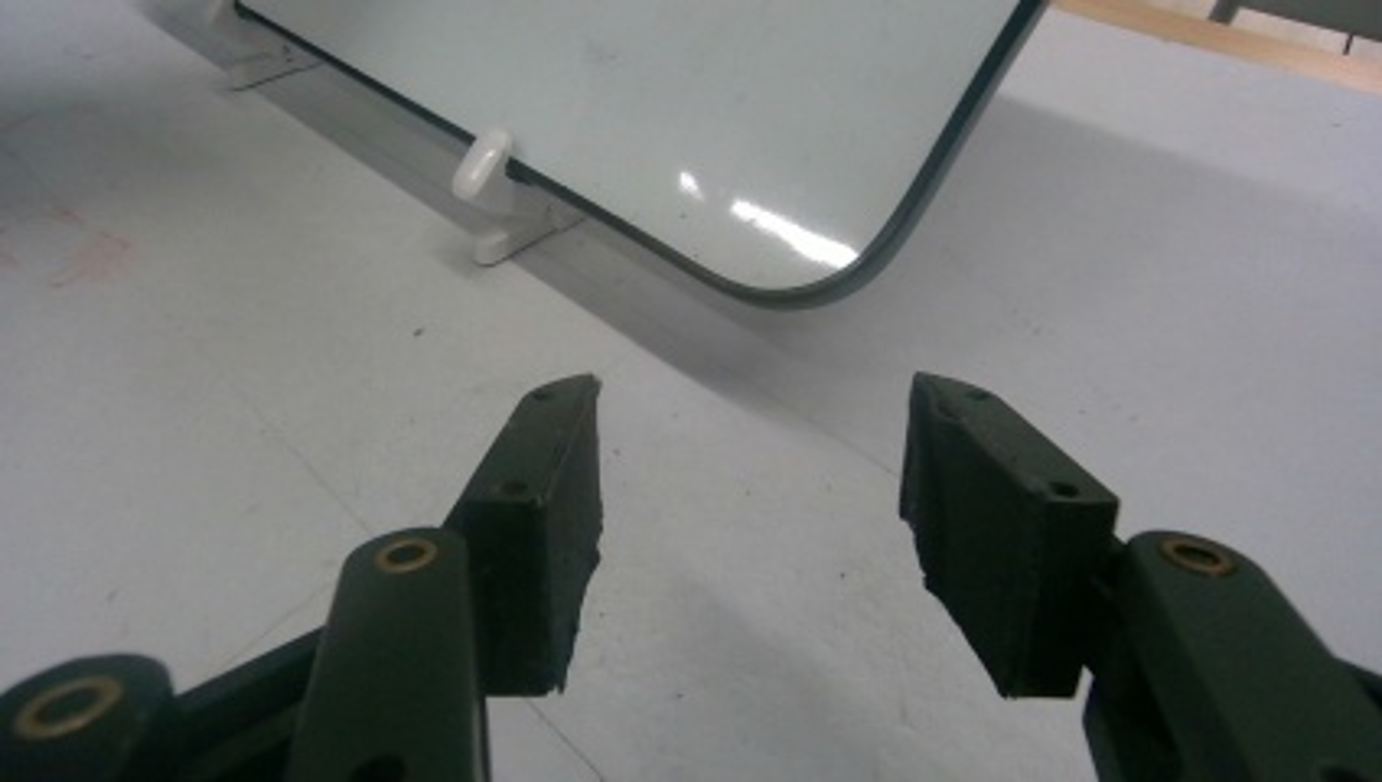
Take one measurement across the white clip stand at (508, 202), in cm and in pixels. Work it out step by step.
Real size ≈ 3.4 cm
Opposite edges: (477, 138), (529, 243)
Apparent size = √((529 − 477)² + (243 − 138)²) = 117 px
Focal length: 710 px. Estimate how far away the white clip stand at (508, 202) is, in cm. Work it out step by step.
Depth = focal length × real size ÷ apparent size = 710 × 3.4 ÷ 117 = 20.6 cm
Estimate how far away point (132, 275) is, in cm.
21.5
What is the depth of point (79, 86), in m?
0.29
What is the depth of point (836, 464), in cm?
17.2
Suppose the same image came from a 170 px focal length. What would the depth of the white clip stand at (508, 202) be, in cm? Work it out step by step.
Depth = focal length × real size ÷ apparent size = 170 × 3.4 ÷ 117 = 4.9 cm
